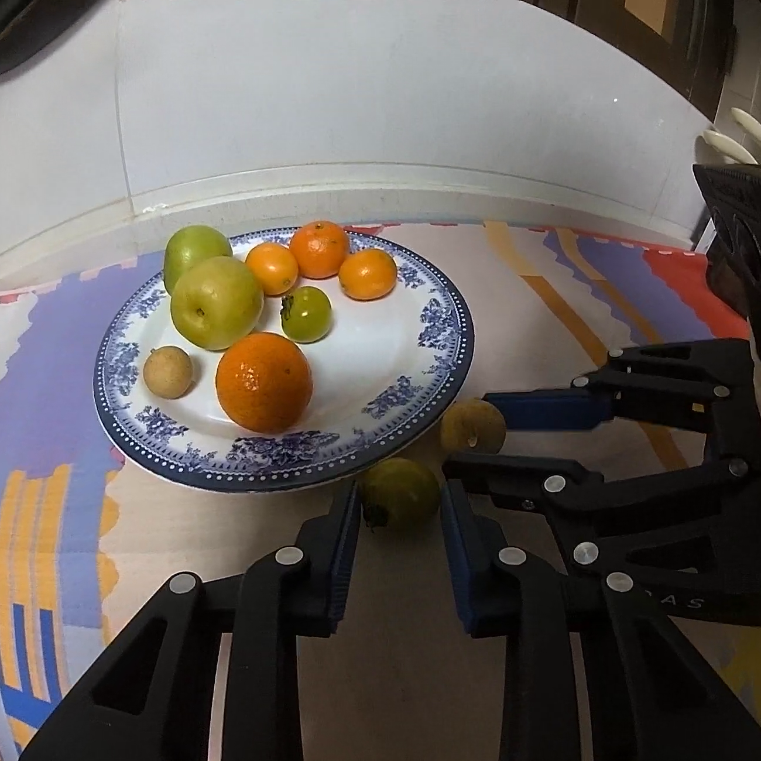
Do you know how wide the small green tomato-like fruit @ x=306, y=313 is? Report lengths in millimeters.

27 millimetres

How far is the small tan fruit @ x=168, y=372 from me, looking through this camera? Report lengths in millimeters.

140 millimetres

How far is the plate @ x=286, y=472 from where the picture was taken? Report lengths in millimeters.

126 millimetres

What's the range from the camera to the large orange @ x=263, y=380? Report lengths in millimeters.

126 millimetres

i need the depth for the small green tomato-like fruit @ x=306, y=313
Report lengths in millimeters.

173 millimetres

